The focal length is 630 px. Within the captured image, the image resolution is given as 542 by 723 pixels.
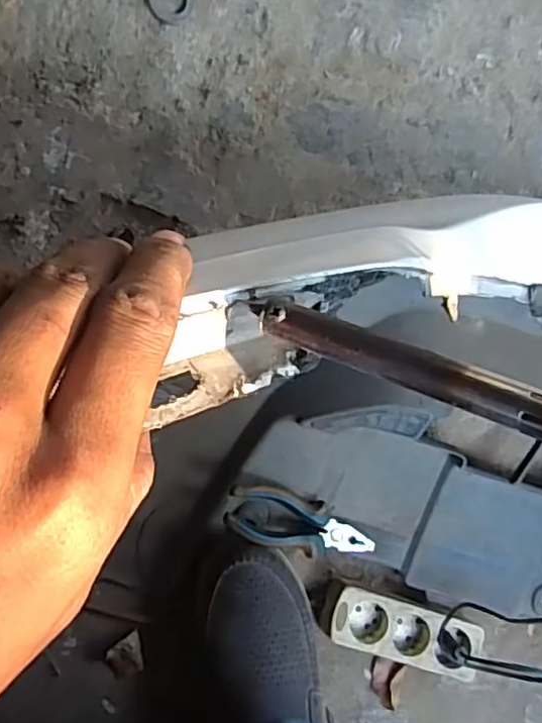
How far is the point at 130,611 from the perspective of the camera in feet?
1.979

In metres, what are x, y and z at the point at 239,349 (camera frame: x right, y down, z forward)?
(-0.010, -0.004, 0.197)

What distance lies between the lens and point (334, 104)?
625 mm

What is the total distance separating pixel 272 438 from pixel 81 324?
46.9 cm

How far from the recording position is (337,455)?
0.623 metres

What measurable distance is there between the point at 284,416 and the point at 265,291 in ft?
1.368

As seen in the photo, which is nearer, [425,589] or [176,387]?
[176,387]

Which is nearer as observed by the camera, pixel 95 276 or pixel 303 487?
pixel 95 276

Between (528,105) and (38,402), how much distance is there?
0.678 m

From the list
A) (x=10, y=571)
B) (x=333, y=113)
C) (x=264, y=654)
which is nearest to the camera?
(x=10, y=571)

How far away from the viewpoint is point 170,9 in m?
0.610

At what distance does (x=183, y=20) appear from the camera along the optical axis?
613mm

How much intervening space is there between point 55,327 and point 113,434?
0.091 ft

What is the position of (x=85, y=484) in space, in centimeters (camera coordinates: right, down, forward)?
(-3.4, 2.2, 11.6)

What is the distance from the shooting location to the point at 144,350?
0.468ft

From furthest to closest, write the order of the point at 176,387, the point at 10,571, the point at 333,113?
the point at 333,113 > the point at 176,387 > the point at 10,571

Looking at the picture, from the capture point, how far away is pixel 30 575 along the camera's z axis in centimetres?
11.2

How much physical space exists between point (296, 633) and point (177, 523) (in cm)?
14.8

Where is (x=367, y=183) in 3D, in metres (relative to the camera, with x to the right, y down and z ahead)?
(0.096, -0.177, 0.626)

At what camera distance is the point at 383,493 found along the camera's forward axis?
641mm

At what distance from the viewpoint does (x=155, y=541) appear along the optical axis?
609mm

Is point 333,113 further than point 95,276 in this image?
Yes

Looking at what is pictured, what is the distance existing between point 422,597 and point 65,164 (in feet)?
1.791
